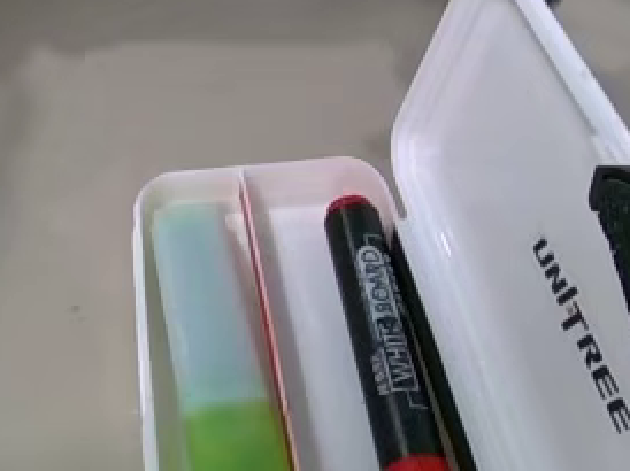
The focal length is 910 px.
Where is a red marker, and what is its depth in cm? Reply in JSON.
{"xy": [398, 403], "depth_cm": 25.2}
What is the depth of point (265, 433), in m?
0.253
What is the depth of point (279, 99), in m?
0.369
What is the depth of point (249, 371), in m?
0.268
